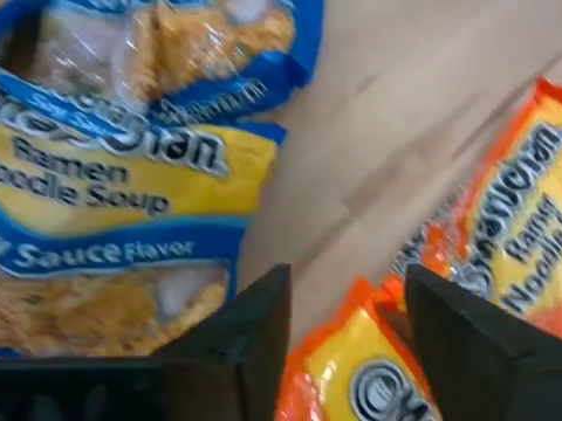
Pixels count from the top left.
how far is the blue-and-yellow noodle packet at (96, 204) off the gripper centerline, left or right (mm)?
Left 85 mm.
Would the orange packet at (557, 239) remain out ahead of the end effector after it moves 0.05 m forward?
No.
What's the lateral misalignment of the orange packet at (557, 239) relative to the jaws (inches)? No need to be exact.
Right 3 in.
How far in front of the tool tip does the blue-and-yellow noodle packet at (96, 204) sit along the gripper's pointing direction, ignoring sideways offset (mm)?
26 mm.
